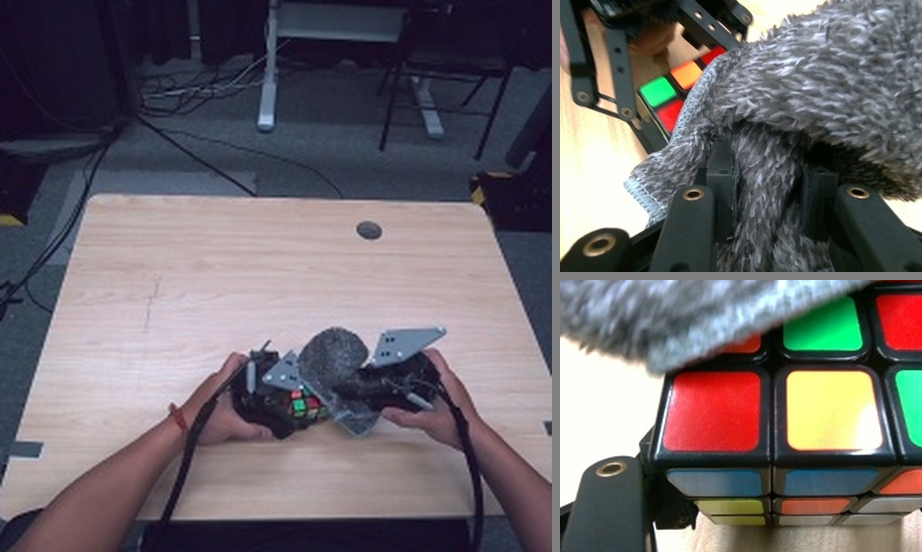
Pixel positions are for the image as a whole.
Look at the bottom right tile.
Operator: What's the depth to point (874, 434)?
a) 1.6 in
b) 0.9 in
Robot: a
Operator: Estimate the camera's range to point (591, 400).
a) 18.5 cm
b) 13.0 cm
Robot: b
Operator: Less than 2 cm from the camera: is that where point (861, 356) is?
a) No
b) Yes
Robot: a
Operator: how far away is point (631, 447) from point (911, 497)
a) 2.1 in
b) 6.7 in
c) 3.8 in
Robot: c
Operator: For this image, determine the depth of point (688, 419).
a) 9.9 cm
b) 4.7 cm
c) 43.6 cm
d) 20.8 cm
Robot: b
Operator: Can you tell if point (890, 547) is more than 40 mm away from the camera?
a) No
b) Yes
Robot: b
